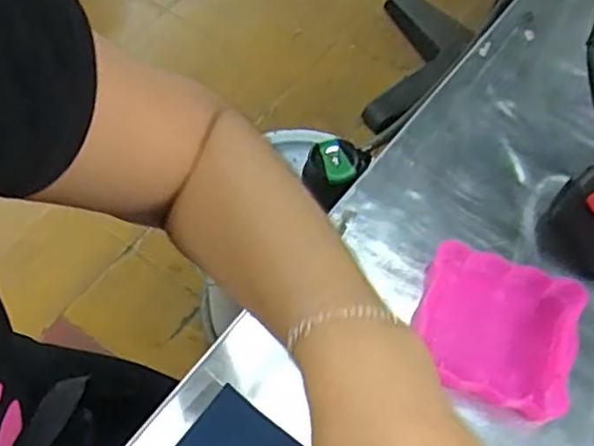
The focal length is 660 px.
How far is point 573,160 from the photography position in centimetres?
57.9

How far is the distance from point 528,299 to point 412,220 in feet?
0.331

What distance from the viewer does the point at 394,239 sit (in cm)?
52.2

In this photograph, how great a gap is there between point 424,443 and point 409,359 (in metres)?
0.032

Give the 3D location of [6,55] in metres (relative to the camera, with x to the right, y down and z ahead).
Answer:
(-0.101, -0.057, 0.225)

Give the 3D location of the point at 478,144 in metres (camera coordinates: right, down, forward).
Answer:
(0.148, -0.062, 0.588)

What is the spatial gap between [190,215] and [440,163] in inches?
12.02

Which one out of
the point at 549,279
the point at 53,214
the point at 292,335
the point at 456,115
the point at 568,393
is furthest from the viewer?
the point at 53,214

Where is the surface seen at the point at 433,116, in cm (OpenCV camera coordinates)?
(11.4, -8.8, 60.3)

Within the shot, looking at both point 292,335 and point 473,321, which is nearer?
point 292,335

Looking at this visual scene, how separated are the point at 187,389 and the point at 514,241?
27.5 cm

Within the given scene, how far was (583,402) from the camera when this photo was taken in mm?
471

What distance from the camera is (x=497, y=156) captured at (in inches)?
22.74

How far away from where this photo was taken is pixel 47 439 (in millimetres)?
433

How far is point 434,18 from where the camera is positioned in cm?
168.3

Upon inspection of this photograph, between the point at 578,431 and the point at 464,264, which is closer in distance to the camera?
the point at 578,431

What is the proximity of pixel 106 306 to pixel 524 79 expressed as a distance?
0.910 m

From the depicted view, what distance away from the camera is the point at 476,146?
0.587 metres

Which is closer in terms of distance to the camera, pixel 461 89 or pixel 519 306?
pixel 519 306

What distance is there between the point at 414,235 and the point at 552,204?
4.46 inches

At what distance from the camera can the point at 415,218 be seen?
52.9 cm

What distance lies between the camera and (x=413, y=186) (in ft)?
1.818

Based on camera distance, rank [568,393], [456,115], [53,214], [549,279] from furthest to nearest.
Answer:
[53,214], [456,115], [549,279], [568,393]
